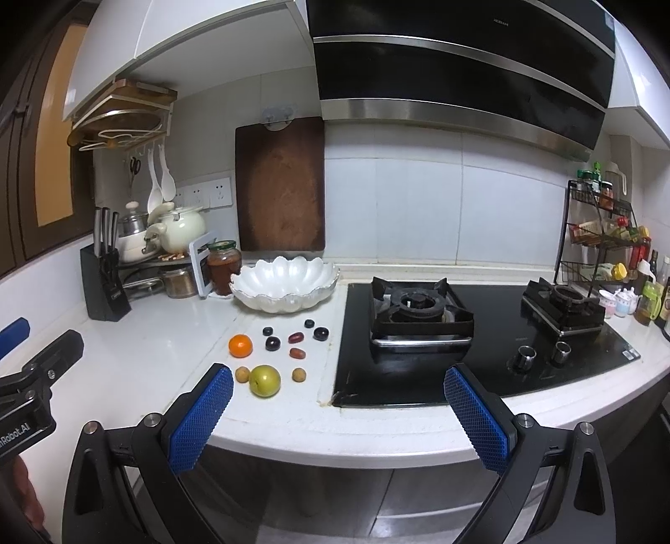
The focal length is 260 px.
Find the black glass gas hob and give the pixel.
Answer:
(482, 347)

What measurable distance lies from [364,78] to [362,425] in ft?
2.231

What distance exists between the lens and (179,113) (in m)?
0.603

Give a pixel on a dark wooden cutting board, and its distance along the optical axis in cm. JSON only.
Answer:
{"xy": [279, 184], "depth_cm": 67.5}

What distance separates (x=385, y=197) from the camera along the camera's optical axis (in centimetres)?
69.4

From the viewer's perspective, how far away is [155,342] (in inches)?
18.41

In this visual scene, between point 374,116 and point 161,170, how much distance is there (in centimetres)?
65.1

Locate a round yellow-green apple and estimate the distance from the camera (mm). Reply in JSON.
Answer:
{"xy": [265, 380], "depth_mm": 340}

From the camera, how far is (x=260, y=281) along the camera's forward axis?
71.4cm

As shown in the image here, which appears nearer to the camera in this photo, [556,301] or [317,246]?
[556,301]

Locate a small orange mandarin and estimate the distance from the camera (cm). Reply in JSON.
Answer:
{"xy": [240, 345], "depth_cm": 43.2}

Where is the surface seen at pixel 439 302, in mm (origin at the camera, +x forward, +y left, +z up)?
(517, -213, -31)

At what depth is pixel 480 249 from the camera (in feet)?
2.385

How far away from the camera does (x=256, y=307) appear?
56.9 centimetres

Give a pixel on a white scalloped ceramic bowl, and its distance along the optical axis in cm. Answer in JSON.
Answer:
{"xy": [289, 299], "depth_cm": 53.3}

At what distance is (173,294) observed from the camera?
672 millimetres

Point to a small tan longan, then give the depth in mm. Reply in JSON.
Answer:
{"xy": [242, 373], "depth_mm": 376}

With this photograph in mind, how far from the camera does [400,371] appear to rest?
396 mm

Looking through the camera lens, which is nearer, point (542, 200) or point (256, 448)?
point (256, 448)

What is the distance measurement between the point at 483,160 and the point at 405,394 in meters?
0.683

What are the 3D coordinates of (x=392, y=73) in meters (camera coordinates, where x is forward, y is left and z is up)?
(0.432, -0.123, 0.493)

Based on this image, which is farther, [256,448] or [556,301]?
[556,301]

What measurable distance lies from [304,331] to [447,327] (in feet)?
0.930
